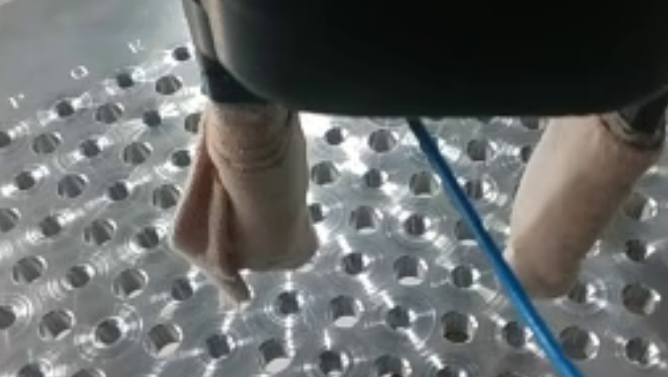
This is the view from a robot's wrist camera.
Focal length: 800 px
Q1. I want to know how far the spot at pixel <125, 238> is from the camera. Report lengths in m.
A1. 0.220

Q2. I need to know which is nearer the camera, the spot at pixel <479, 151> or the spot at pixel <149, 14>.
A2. spot at pixel <479, 151>

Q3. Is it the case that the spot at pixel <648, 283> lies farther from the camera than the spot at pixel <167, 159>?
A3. No

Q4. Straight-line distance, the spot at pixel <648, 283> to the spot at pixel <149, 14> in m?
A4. 0.182

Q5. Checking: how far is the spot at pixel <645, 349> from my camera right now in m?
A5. 0.185

